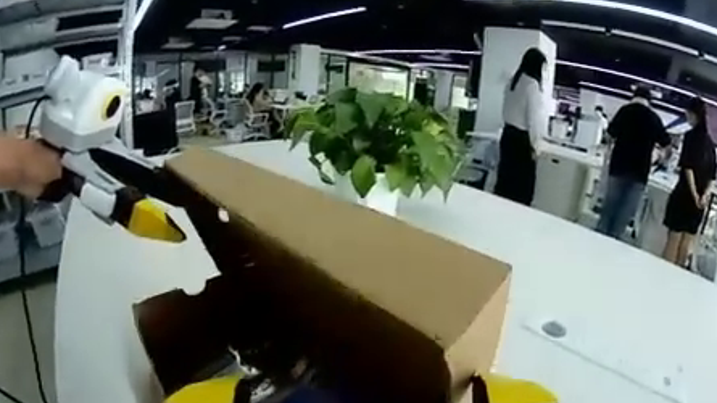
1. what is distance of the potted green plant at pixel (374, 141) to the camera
~62.9 centimeters
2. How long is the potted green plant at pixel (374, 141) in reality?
~39.4 centimeters
